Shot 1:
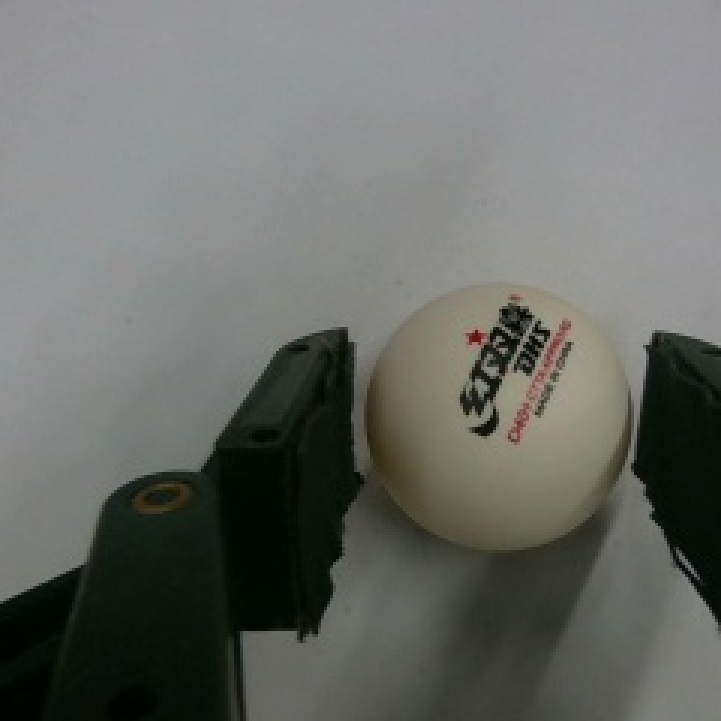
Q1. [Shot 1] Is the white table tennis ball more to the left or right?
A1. Right.

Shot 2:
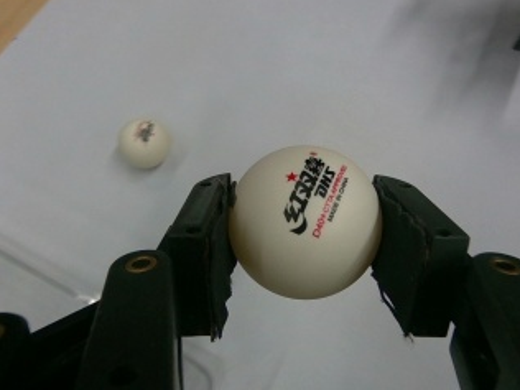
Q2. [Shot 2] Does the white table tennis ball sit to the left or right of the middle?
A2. Left.

